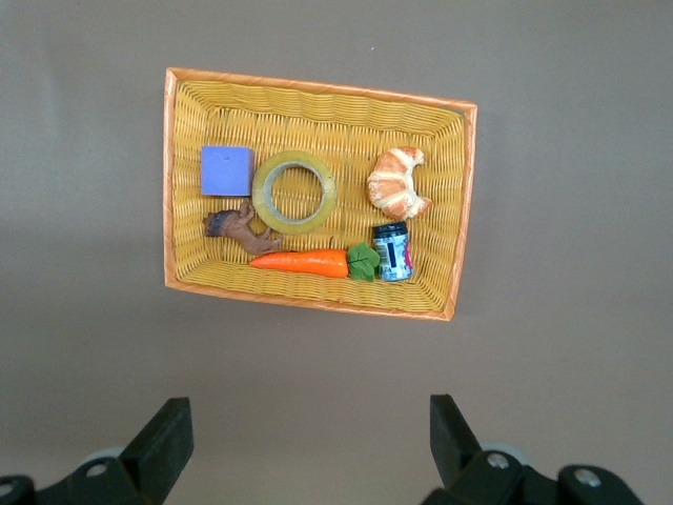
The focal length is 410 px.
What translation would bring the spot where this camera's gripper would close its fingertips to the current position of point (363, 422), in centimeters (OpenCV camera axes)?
(4.8, 20.2, 46.6)

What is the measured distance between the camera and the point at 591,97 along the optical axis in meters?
0.56

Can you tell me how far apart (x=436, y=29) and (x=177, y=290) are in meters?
0.52

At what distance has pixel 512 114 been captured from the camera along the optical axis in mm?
563

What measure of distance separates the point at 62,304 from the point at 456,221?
592 mm

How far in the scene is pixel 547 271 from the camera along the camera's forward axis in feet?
1.95

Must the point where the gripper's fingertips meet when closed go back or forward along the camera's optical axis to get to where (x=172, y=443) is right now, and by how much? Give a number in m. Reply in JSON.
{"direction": "back", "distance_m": 0.032}

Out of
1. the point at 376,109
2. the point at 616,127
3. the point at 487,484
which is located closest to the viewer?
the point at 487,484

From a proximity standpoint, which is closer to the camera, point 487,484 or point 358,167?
point 487,484

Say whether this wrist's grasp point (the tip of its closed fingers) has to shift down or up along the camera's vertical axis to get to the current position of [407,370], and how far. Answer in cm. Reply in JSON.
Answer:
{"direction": "down", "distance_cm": 11.8}

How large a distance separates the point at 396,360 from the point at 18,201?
609mm

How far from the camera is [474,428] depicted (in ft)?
2.06

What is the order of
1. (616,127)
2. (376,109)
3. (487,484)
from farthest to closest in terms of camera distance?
(616,127) → (376,109) → (487,484)

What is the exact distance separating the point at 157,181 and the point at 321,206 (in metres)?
0.24

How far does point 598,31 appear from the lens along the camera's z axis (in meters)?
0.55

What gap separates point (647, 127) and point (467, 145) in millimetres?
272

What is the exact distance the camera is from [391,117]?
1.758 feet

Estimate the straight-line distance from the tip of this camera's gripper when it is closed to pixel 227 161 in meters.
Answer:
0.42

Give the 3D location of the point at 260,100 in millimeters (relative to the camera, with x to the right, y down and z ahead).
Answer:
(-102, -199, 527)

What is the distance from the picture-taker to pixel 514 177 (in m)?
0.57

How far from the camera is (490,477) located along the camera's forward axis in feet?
0.32

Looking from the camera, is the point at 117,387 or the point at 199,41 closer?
the point at 199,41

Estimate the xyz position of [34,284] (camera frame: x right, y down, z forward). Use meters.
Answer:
(-0.461, 0.046, 0.609)

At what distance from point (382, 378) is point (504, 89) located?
1.479 feet

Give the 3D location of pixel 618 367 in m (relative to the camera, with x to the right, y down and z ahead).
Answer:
(0.425, 0.172, 0.611)

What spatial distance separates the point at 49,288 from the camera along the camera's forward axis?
0.61m

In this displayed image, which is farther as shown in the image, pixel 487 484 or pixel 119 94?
pixel 119 94
